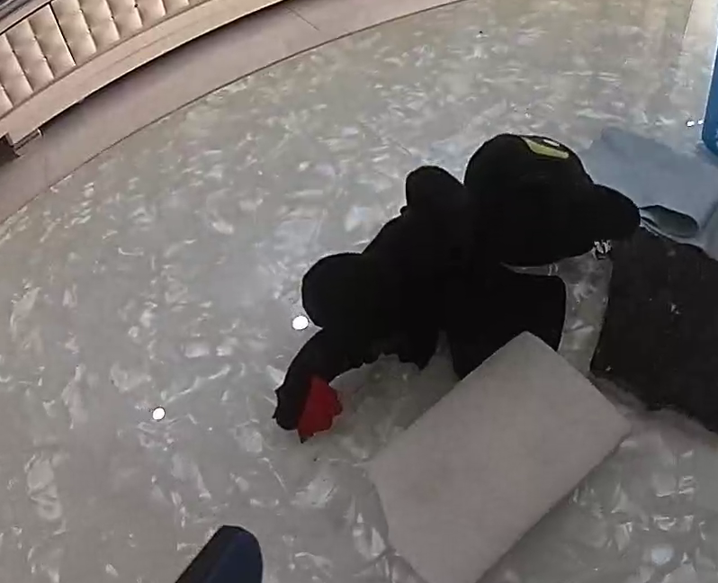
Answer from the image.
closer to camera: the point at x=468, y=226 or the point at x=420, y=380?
point at x=468, y=226
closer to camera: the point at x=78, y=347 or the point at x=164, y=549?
point at x=164, y=549
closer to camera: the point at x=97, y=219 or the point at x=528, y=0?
point at x=97, y=219
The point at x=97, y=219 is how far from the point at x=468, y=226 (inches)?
10.2
